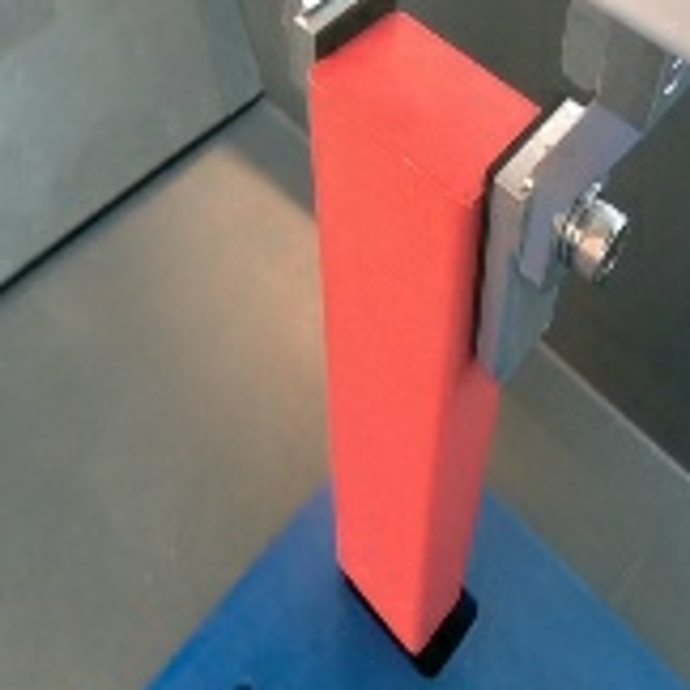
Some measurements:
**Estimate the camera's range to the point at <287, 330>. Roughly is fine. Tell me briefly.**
The distance from the camera to the point at <287, 330> is 0.36 meters.

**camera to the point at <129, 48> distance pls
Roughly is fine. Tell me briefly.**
Along the camera's viewing axis, the point at <129, 48> is 0.42 meters out.

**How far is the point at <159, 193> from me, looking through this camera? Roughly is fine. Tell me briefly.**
The distance from the camera to the point at <159, 193> is 0.41 meters.

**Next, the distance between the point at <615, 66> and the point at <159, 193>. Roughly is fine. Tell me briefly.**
The distance from the point at <615, 66> to the point at <159, 193> is 0.35 meters.

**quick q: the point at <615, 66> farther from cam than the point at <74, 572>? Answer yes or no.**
no

